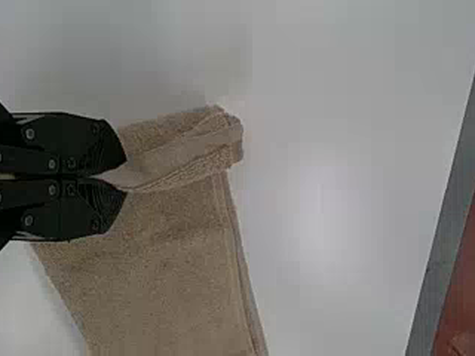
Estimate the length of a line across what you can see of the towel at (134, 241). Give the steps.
Real size ≈ 17.7 cm
Opposite edges: (38, 253), (238, 230)
Size in the image = sqrt((238 - 38)^2 + (253 - 230)^2) = 201 px
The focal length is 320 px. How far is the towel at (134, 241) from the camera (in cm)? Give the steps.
Depth = focal length * real size / size in the image = 320 * 17.7 / 201 = 28.2 cm
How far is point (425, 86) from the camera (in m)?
0.360
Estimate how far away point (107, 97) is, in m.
0.242
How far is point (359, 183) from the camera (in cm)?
37.5
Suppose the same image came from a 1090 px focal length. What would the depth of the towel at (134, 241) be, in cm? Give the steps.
Depth = focal length * real size / size in the image = 1090 * 17.7 / 201 = 96.0 cm
